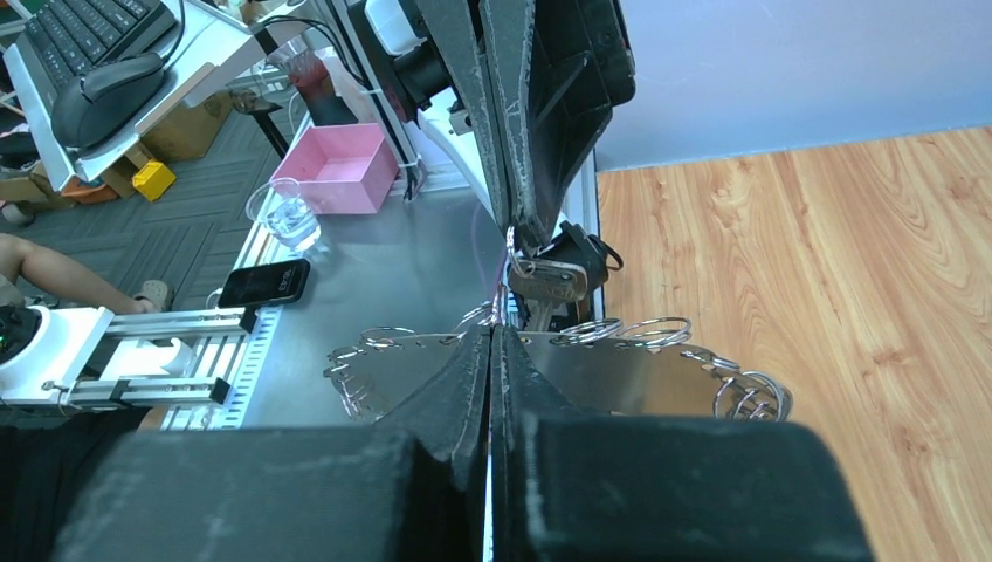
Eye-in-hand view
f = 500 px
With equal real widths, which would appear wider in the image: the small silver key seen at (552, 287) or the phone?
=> The small silver key.
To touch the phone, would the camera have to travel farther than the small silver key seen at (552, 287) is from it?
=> Yes.
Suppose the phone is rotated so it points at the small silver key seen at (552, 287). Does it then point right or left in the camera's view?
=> Right.
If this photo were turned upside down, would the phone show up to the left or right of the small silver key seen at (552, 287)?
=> Right.
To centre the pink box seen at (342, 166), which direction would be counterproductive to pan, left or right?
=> Right.
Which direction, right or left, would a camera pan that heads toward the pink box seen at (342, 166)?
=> Left.
